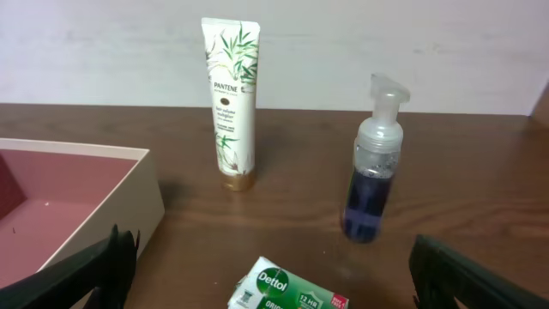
Coming at the white Pantene tube from the side opposite the blue pump bottle seen at (373, 167): is that the right or left in the camera image? Answer: Left
With x set to the white Pantene tube's center column, would img[:, x:] contain the blue pump bottle seen at (373, 167)'s center? Answer: Yes
